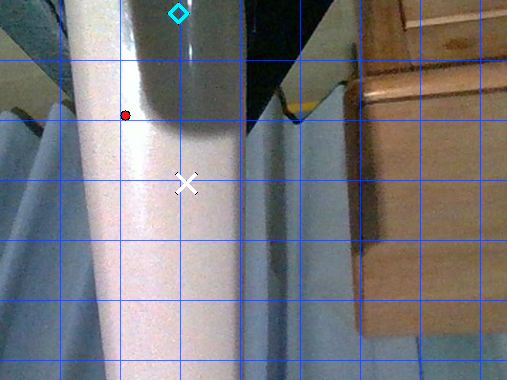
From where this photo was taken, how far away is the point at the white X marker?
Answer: Roughly 8cm.
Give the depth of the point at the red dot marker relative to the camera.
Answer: Roughly 7cm.
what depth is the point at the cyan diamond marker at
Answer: Roughly 7cm.
